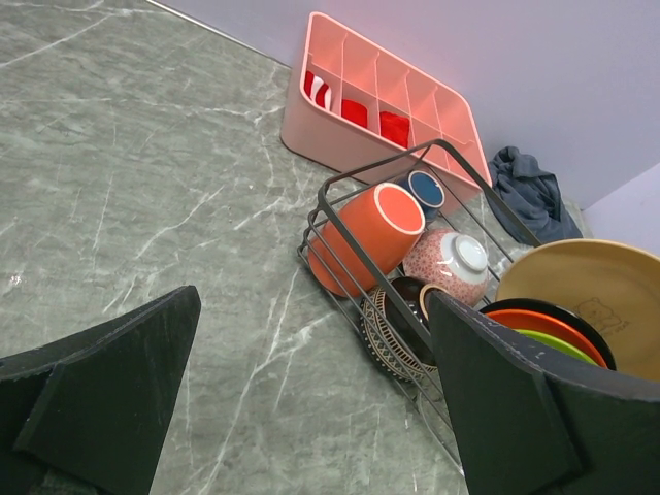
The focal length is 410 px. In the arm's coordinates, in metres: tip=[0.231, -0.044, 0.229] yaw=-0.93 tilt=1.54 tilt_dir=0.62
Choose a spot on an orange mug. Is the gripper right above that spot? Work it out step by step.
Orange mug: pixel (366, 242)
Going straight down, the gripper lands at: (179, 427)
Offset right in the image ≈ 0.106 m
Offset up in the image ≈ 0.147 m
Image right, in the arm's axes = (cos(yaw), sin(yaw)) = (cos(-0.93), sin(-0.93)) = (0.598, -0.802)
Image up, in the arm's axes = (-sin(yaw), cos(yaw)) = (0.802, 0.598)
Move = offset right × image right + offset up × image up = 0.106 × (0.598, -0.802) + 0.147 × (0.802, 0.598) = (0.181, 0.003) m
New position = tip + move = (0.231, -0.044) + (0.181, 0.003) = (0.412, -0.041) m
Distance to move = √(0.181² + 0.003²) = 0.181 m
Lined up (within 0.02 m)? 0.181 ≥ 0.02, so no
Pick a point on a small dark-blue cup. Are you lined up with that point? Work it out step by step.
Small dark-blue cup: pixel (426, 189)
Going straight down, the gripper lands at: (179, 427)
Offset right in the image ≈ 0.186 m
Offset up in the image ≈ 0.249 m
Image right, in the arm's axes = (cos(yaw), sin(yaw)) = (cos(-0.93), sin(-0.93)) = (0.598, -0.802)
Image up, in the arm's axes = (-sin(yaw), cos(yaw)) = (0.802, 0.598)
Move = offset right × image right + offset up × image up = 0.186 × (0.598, -0.802) + 0.249 × (0.802, 0.598) = (0.311, 0.000) m
New position = tip + move = (0.231, -0.044) + (0.311, 0.000) = (0.542, -0.044) m
Distance to move = √(0.311² + 0.000²) = 0.311 m
Lined up (within 0.02 m)? 0.311 ≥ 0.02, so no
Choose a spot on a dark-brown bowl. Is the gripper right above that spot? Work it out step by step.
Dark-brown bowl: pixel (398, 327)
Going straight down, the gripper lands at: (179, 427)
Offset right in the image ≈ 0.166 m
Offset up in the image ≈ 0.097 m
Image right, in the arm's axes = (cos(yaw), sin(yaw)) = (cos(-0.93), sin(-0.93)) = (0.598, -0.802)
Image up, in the arm's axes = (-sin(yaw), cos(yaw)) = (0.802, 0.598)
Move = offset right × image right + offset up × image up = 0.166 × (0.598, -0.802) + 0.097 × (0.802, 0.598) = (0.177, -0.075) m
New position = tip + move = (0.231, -0.044) + (0.177, -0.075) = (0.408, -0.119) m
Distance to move = √(0.177² + (-0.075)²) = 0.192 m
Lined up (within 0.02 m)? 0.192 ≥ 0.02, so no
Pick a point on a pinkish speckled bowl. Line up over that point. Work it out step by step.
Pinkish speckled bowl: pixel (452, 262)
Going straight down, the gripper lands at: (179, 427)
Offset right in the image ≈ 0.242 m
Offset up in the image ≈ 0.191 m
Image right, in the arm's axes = (cos(yaw), sin(yaw)) = (cos(-0.93), sin(-0.93)) = (0.598, -0.802)
Image up, in the arm's axes = (-sin(yaw), cos(yaw)) = (0.802, 0.598)
Move = offset right × image right + offset up × image up = 0.242 × (0.598, -0.802) + 0.191 × (0.802, 0.598) = (0.298, -0.080) m
New position = tip + move = (0.231, -0.044) + (0.298, -0.080) = (0.529, -0.124) m
Distance to move = √(0.298² + (-0.080)²) = 0.309 m
Lined up before moving (within 0.02 m)? 0.309 ≥ 0.02, so no
